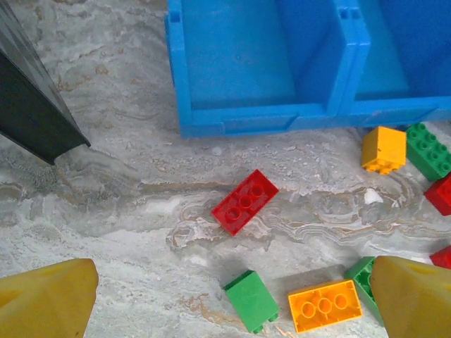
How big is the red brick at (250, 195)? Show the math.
Physical size ≈ 6.5 cm
Endpoints: (221, 225), (267, 179)
Apparent size = √((267 - 221)² + (225 - 179)²) = 65 px
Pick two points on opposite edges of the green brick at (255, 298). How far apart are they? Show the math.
Physical size ≈ 3.2 cm
Endpoints: (236, 311), (268, 291)
Apparent size = √((268 - 236)² + (311 - 291)²) = 38 px
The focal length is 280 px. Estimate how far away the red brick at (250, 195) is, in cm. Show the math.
Distance from the camera = focal length × physical size / apparent size = 280 × 6.5 / 65 = 28.0 cm
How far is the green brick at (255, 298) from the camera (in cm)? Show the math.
Distance from the camera = focal length × physical size / apparent size = 280 × 3.2 / 38 = 23.6 cm
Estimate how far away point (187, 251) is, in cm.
27.1
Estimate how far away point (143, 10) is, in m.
0.352
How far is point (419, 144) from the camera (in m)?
0.306
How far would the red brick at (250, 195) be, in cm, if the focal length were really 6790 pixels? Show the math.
Distance from the camera = focal length × physical size / apparent size = 6790 × 6.5 / 65 = 679.0 cm
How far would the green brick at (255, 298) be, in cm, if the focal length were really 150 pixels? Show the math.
Distance from the camera = focal length × physical size / apparent size = 150 × 3.2 / 38 = 12.6 cm
